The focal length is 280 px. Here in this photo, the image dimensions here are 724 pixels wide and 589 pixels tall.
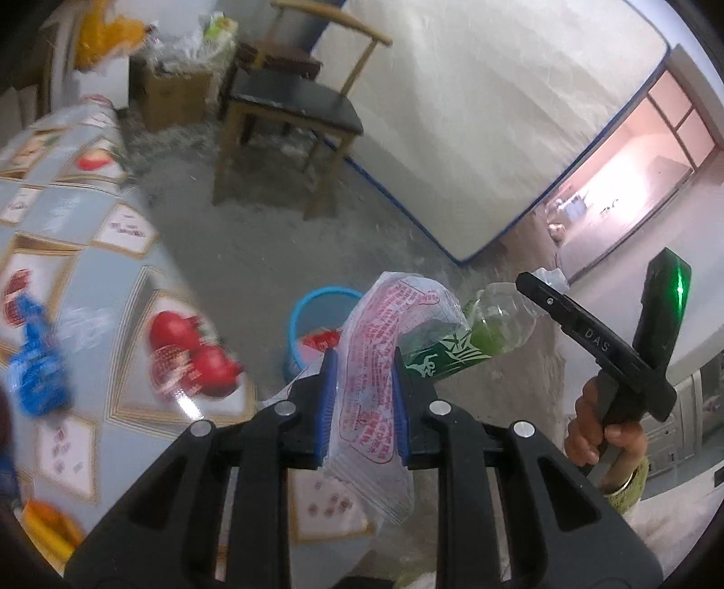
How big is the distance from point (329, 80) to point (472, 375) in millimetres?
1617

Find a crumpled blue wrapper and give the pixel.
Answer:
[39,376]

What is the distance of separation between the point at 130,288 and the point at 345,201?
109.8 cm

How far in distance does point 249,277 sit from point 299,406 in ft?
2.513

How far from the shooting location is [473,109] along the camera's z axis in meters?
0.969

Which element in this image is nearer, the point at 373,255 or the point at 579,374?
the point at 373,255

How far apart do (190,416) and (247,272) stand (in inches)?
26.96

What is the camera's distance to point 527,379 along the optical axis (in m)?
1.171

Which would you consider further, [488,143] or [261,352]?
[488,143]

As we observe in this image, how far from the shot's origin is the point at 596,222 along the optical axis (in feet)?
7.725

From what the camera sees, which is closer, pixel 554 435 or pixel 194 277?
pixel 194 277

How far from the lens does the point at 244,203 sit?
2.974ft

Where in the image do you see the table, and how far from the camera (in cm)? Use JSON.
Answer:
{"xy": [136, 290], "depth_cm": 16.8}

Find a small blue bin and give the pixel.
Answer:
[308,313]

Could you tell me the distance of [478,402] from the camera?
0.935 metres

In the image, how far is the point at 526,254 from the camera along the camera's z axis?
206.8cm

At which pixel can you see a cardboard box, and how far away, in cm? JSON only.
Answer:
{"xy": [174, 93], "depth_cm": 76.8}

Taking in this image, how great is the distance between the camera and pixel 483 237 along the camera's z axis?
122.4cm

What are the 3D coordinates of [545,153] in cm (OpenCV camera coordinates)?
(77.8, -58.0, 90.2)

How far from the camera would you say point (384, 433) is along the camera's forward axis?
9.1 cm

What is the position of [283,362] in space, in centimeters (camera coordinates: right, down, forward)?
(-21.0, 19.2, 69.4)

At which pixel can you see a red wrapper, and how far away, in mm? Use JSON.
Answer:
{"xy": [324, 338], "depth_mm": 716}
